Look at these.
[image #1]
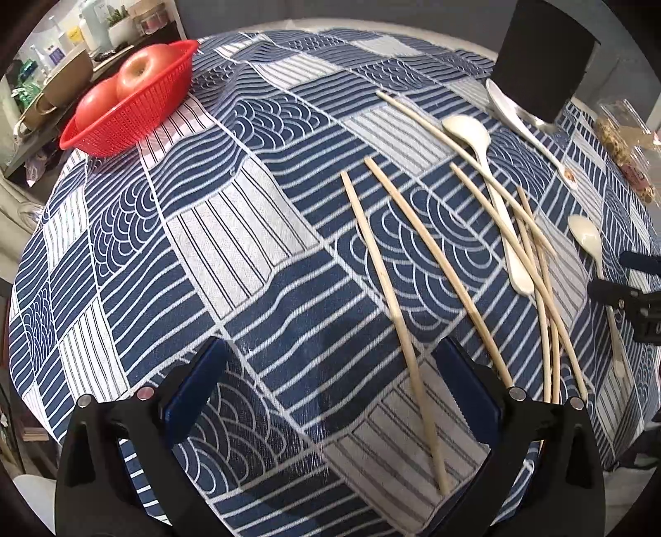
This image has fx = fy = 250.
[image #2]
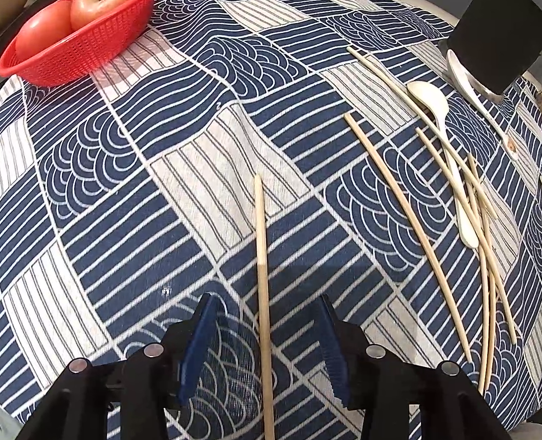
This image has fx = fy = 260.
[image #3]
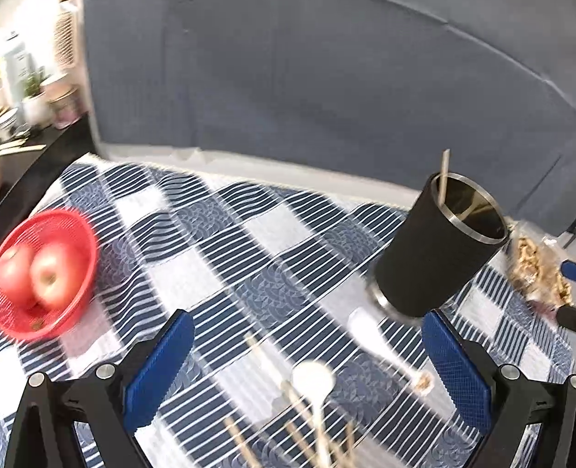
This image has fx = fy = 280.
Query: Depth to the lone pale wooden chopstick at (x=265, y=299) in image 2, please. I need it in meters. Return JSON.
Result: {"answer_m": 0.127}
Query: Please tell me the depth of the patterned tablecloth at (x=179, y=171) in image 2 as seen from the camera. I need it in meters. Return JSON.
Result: {"answer_m": 0.144}
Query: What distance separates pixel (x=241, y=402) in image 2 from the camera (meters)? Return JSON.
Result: {"answer_m": 0.109}
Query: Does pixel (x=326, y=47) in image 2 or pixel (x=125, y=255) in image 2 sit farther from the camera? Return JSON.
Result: {"answer": "pixel (x=326, y=47) in image 2"}
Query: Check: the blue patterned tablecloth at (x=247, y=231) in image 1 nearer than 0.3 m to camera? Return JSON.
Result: {"answer": true}
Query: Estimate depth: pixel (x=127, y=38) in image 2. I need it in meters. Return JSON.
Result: {"answer_m": 0.163}
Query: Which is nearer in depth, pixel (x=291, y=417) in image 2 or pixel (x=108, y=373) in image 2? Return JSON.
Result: {"answer": "pixel (x=108, y=373) in image 2"}
